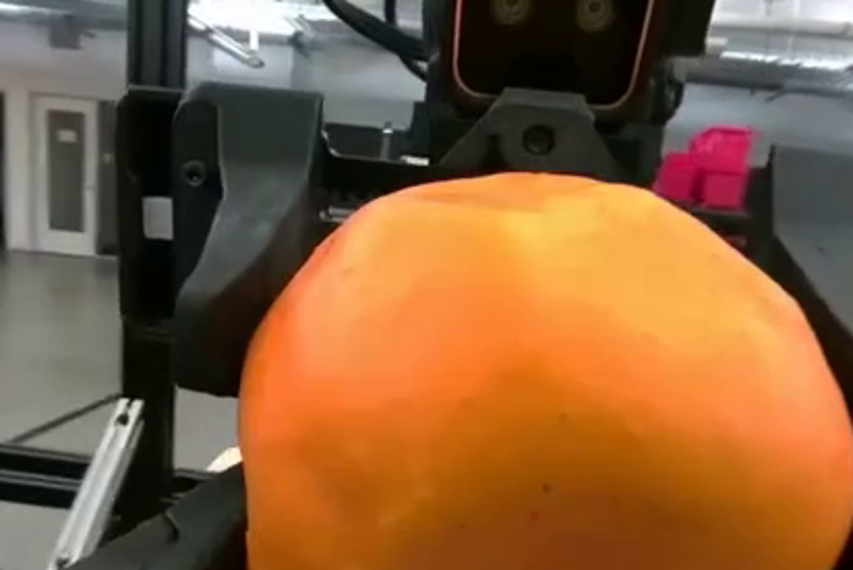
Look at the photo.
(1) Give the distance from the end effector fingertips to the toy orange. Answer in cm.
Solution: The fingertips are 5.0cm from the toy orange.
